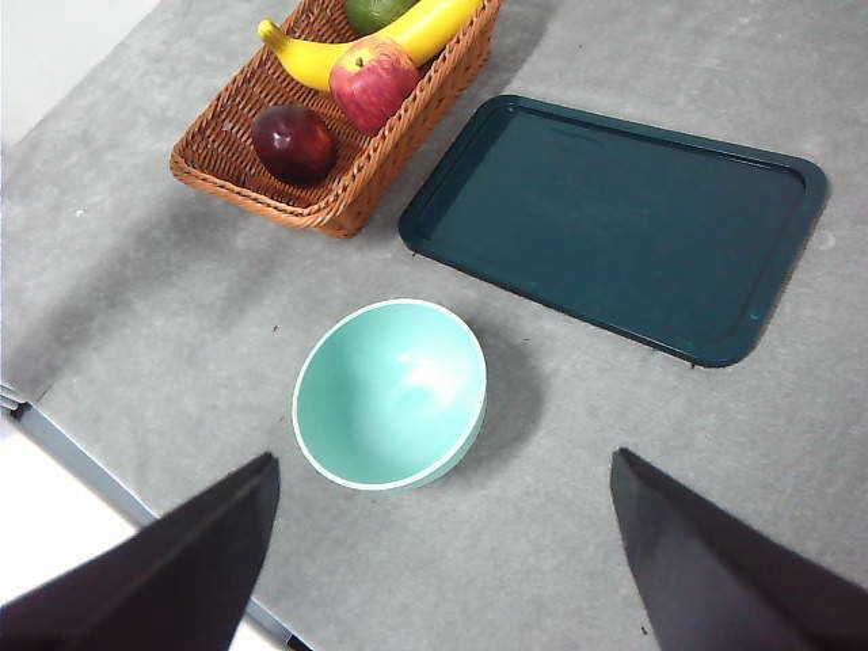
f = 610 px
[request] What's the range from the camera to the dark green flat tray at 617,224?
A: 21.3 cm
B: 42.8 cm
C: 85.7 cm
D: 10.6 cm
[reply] B: 42.8 cm
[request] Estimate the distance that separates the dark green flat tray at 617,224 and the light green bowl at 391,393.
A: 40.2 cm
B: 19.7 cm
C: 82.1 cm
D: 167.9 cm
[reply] B: 19.7 cm
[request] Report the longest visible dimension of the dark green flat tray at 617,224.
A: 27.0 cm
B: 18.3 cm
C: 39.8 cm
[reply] A: 27.0 cm
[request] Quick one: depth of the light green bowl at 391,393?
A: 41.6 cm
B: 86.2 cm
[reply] A: 41.6 cm
